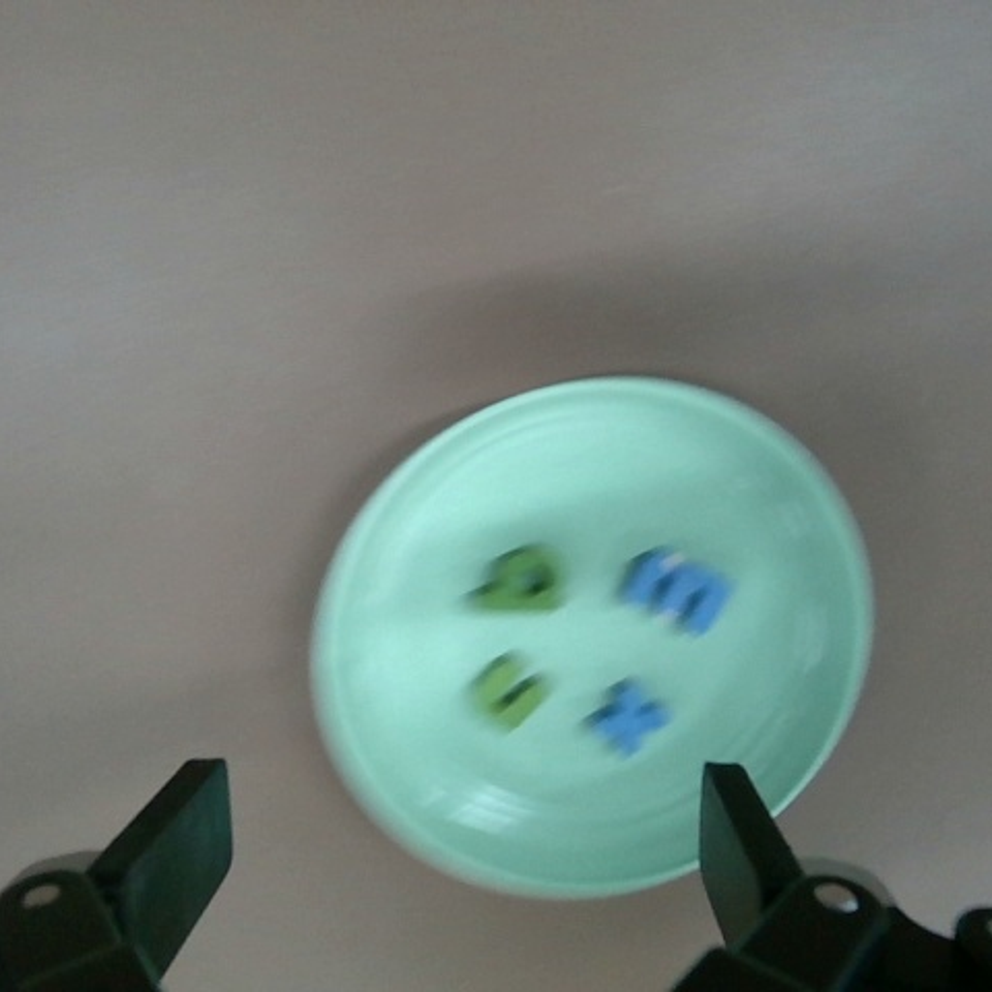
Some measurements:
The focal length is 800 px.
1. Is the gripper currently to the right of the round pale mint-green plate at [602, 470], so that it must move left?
no
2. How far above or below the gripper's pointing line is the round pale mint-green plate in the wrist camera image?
up: 63 mm
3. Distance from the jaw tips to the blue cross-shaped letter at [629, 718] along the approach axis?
147 mm
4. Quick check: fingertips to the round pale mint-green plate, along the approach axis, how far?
137 mm
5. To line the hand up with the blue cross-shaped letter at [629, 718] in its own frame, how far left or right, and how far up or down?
right: 55 mm; down: 34 mm
